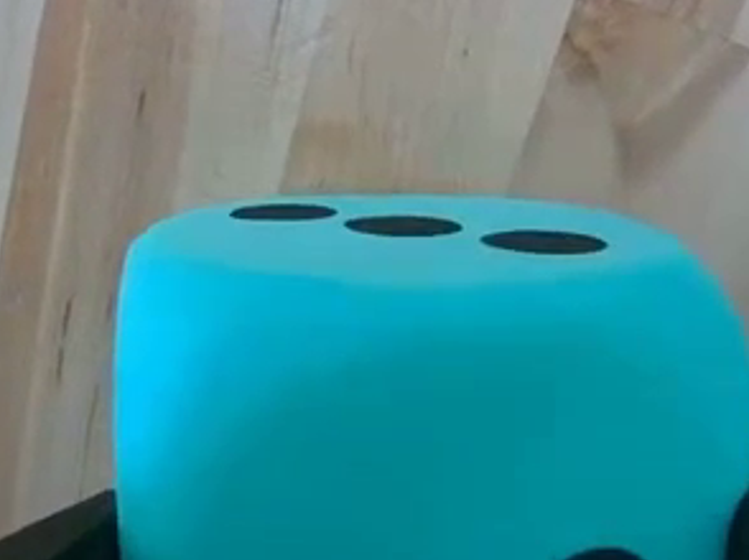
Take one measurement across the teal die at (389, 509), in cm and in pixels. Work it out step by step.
Real size: about 7.5 cm
Opposite edges: (115, 509), (734, 509)
Size in pixels = 734 - 115 = 619 px
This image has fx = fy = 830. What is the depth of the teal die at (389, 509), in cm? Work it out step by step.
Distance from the camera = focal length * real size / size in pixels = 830 * 7.5 / 619 = 10.1 cm
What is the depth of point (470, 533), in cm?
9.4
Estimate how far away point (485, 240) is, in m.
0.110
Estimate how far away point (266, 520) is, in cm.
9.0
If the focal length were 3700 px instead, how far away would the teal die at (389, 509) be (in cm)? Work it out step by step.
Distance from the camera = focal length * real size / size in pixels = 3700 * 7.5 / 619 = 44.8 cm
